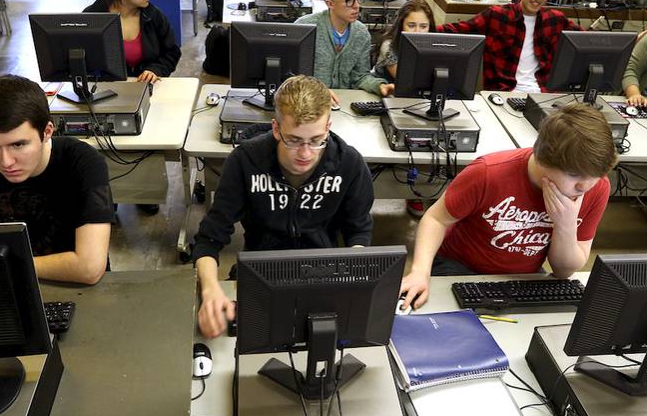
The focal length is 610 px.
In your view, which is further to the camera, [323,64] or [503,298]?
[323,64]

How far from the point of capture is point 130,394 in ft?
4.17

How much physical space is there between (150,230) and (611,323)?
7.79 ft

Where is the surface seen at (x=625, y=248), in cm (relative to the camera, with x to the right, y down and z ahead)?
(160, 21, 318)

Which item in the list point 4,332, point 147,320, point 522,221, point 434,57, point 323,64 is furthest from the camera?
point 323,64

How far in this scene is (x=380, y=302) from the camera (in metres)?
1.23

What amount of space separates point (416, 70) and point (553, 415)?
59.6 inches

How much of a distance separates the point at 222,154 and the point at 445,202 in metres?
1.04

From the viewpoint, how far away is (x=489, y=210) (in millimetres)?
1791

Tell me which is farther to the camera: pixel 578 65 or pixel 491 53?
pixel 491 53

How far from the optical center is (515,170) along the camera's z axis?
5.73 ft

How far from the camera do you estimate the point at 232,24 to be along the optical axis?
2411 mm

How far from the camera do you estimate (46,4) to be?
638 cm

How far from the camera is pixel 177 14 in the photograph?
5203 mm

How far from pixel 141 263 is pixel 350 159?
1517mm

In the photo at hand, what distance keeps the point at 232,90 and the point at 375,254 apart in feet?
5.79

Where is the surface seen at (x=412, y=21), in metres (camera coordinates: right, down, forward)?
(0.44, -0.92, 2.99)

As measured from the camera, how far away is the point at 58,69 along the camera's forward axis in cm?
243

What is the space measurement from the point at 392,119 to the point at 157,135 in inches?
38.6

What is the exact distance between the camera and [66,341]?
1.39 m

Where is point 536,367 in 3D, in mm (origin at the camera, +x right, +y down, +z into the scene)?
(522, 390, 1477)

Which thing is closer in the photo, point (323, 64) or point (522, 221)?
point (522, 221)

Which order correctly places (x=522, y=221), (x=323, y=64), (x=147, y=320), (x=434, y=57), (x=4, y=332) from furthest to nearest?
(x=323, y=64) → (x=434, y=57) → (x=522, y=221) → (x=147, y=320) → (x=4, y=332)
